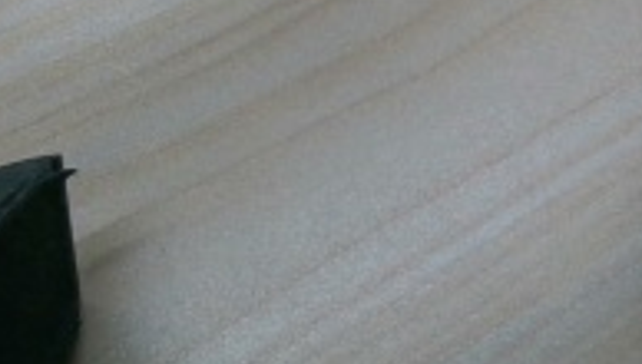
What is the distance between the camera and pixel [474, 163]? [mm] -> approx. 109 millimetres
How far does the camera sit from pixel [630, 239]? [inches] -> approx. 4.1 inches
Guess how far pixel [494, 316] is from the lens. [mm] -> approx. 100 millimetres
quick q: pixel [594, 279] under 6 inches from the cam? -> yes
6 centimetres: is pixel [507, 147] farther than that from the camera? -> yes
